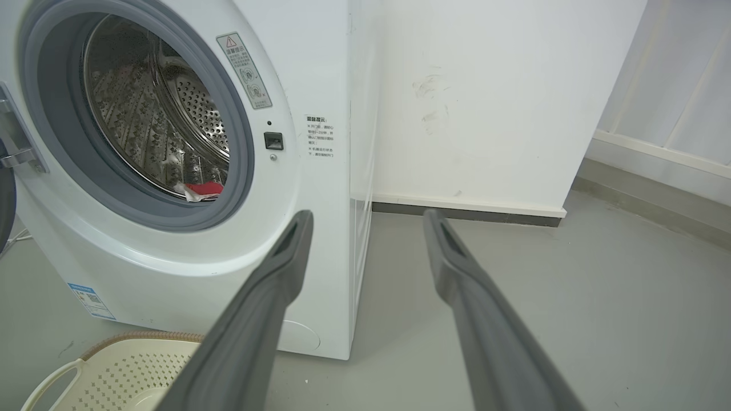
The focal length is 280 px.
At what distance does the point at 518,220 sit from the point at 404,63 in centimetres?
68.0

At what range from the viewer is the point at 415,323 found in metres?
0.68

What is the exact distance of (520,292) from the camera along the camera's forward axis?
762mm

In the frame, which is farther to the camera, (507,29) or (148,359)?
(507,29)

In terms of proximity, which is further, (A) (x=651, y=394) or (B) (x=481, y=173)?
(B) (x=481, y=173)

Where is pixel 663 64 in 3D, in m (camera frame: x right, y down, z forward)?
(1.159, -0.523, 1.019)

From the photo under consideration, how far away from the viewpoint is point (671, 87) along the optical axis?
3.366ft

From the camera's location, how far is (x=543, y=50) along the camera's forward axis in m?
0.75

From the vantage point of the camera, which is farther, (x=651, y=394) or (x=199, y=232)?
(x=651, y=394)

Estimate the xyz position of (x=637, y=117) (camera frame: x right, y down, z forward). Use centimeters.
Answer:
(115.0, -35.0, 113.6)

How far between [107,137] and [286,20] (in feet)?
1.46

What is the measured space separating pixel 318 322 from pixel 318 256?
16.9cm

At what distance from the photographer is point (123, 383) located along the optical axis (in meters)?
0.49

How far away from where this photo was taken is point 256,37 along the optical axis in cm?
28.3

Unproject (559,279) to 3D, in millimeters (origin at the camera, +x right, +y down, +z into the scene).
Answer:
(572, 228, 805)

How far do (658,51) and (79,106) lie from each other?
5.724 ft

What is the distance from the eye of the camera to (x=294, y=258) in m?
0.09

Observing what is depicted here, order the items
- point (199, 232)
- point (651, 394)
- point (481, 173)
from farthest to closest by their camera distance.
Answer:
point (481, 173)
point (651, 394)
point (199, 232)

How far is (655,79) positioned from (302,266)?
1594 mm

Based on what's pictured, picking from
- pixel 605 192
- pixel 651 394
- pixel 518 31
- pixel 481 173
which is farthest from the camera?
pixel 605 192

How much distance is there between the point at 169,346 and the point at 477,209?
93.7 cm

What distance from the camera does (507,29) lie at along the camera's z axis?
0.73 m

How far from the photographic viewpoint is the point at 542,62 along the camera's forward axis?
763 mm
